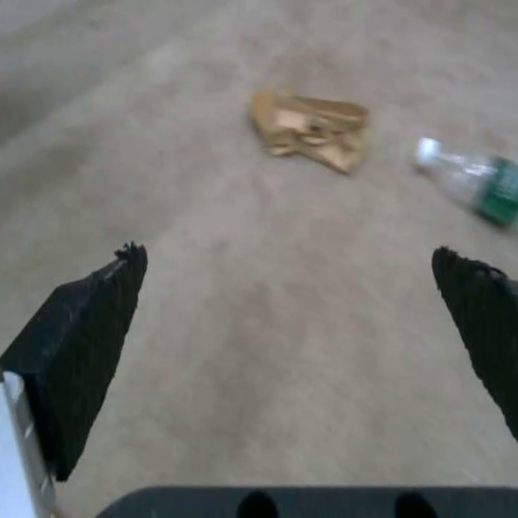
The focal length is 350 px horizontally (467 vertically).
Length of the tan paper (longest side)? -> 16.6 centimetres.
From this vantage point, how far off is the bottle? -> 46.7 centimetres.
